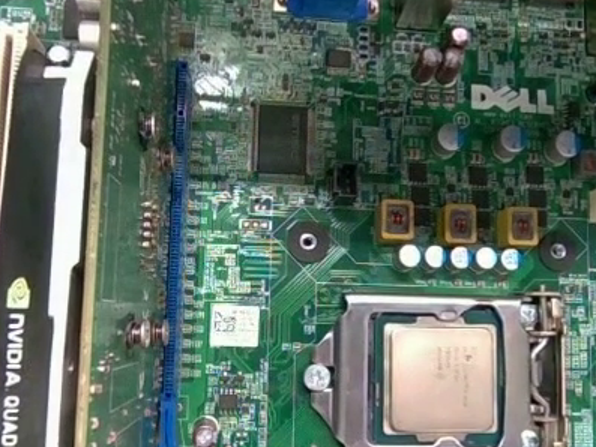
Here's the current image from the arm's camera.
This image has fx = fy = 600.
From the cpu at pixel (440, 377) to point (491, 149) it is 7.0 cm.
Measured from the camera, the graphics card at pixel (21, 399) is 9.0 cm away.
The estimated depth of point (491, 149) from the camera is 17.8 cm.
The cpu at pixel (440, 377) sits 15.9 cm from the camera.
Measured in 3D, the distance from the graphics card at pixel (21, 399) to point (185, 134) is 9.0 cm.
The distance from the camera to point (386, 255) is 17.0 cm.
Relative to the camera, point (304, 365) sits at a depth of 16.3 cm.
